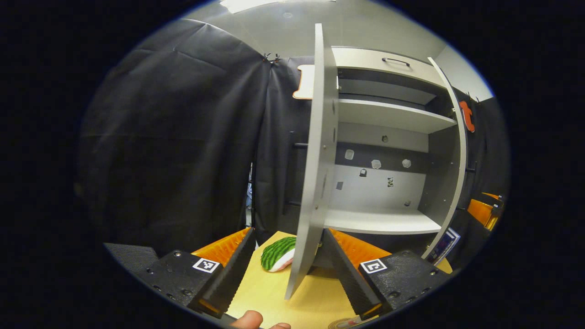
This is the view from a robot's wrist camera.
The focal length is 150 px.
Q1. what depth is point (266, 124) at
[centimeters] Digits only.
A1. 80.7

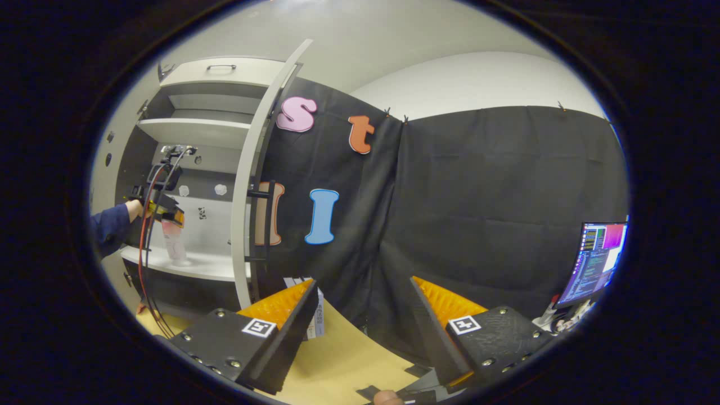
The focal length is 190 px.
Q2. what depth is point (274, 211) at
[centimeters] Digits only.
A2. 75.3

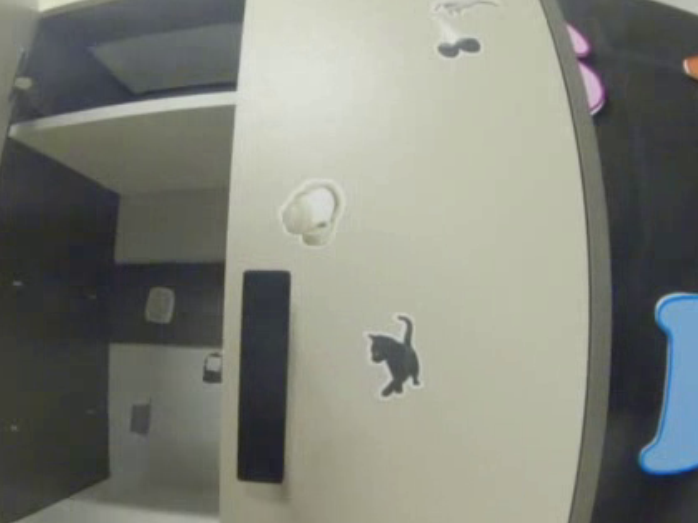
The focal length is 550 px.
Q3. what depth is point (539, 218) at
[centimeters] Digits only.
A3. 35.3

